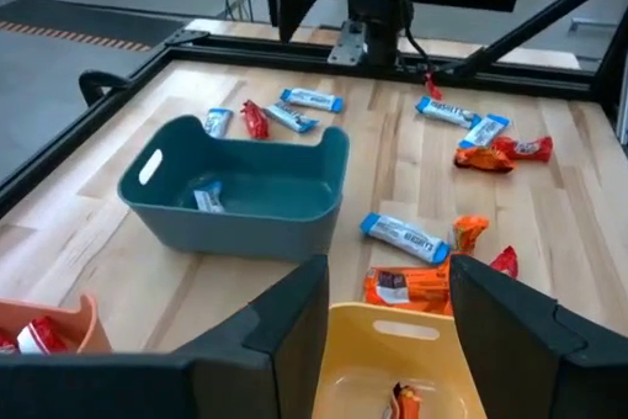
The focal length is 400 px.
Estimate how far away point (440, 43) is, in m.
0.753
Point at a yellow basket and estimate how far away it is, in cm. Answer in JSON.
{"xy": [393, 345], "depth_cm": 29.7}
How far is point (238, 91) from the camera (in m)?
0.627
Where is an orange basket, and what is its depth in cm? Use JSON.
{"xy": [10, 314], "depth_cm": 30.7}
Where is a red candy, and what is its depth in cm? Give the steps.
Location: (536, 149)
Opposite edges: (495, 149), (552, 149)
Size in pixels = 552 - 495 = 57 px
Real size: about 7.4 cm
Depth = focal length * real size / size in pixels = 400 * 7.4 / 57 = 51.9 cm
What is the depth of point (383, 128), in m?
0.566
